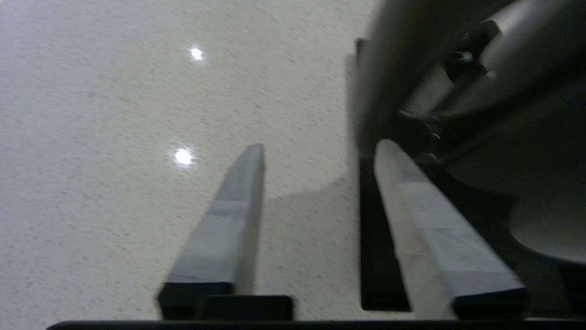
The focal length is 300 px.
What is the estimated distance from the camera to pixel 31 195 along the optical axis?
30.4 centimetres

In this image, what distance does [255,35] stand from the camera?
332 mm

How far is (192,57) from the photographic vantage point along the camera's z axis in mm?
331

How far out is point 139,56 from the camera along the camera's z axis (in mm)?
337

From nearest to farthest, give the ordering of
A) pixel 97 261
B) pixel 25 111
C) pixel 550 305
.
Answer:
pixel 550 305
pixel 97 261
pixel 25 111

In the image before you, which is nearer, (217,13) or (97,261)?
(97,261)

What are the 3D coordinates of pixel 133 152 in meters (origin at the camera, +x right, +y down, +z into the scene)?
(-0.166, -0.020, 0.306)

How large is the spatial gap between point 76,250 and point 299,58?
295mm

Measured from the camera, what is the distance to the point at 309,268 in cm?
26.6

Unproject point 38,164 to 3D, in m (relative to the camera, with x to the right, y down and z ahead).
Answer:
(-0.271, -0.008, 0.312)

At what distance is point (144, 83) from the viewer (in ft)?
1.073

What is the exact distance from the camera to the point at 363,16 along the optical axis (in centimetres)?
32.7

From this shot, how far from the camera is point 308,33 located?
0.327 m

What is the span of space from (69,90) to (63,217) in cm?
14.5

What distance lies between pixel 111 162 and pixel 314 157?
21.0cm

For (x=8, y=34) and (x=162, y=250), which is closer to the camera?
(x=162, y=250)

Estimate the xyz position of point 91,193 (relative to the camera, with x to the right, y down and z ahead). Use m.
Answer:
(-0.205, 0.023, 0.299)

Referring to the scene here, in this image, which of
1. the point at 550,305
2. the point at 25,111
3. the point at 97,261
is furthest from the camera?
the point at 25,111

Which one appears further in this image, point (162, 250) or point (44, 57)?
point (44, 57)

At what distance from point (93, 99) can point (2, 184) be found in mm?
126

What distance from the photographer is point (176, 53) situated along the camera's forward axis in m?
0.334

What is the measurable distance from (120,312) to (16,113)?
10.00 inches

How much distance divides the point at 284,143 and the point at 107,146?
0.188m
